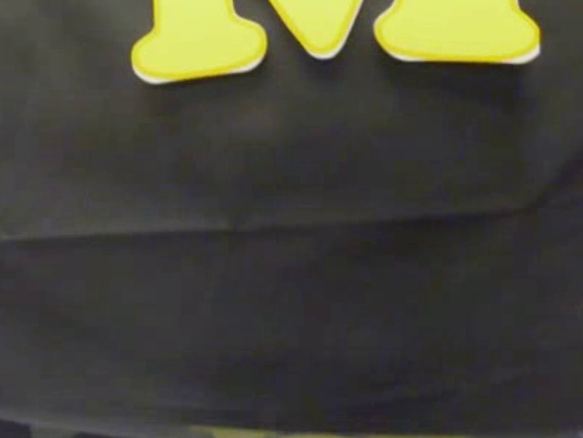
[request] Could you work out the distance between the black cloth wall @ x=276, y=238 and pixel x=318, y=14?
[reply] They're about 25 cm apart.
[request] what is distance of pixel x=232, y=132 to the camera
[reply] I'd estimate 43 cm.
[request] Find the distance between the black cloth wall @ x=276, y=238 and the camera.
[reply] The depth is 49 cm.
[request] Can you tell me whether pixel x=367, y=397 or pixel x=303, y=267 is closer to the camera?
[reply] Pixel x=303, y=267 is nearer the lens.
[request] From where the camera is, is pixel x=568, y=150 the more distant one compared to pixel x=318, y=14?
[reply] yes
[request] What's the range from the camera to pixel x=337, y=235?
[reply] It's roughly 49 cm from the lens.
